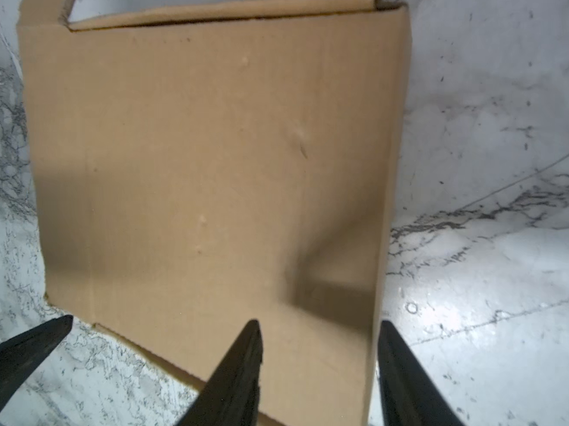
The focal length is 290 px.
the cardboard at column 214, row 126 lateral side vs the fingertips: left
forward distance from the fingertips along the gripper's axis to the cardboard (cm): 4.4
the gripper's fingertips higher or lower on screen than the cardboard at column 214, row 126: lower
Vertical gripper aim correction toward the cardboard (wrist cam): up
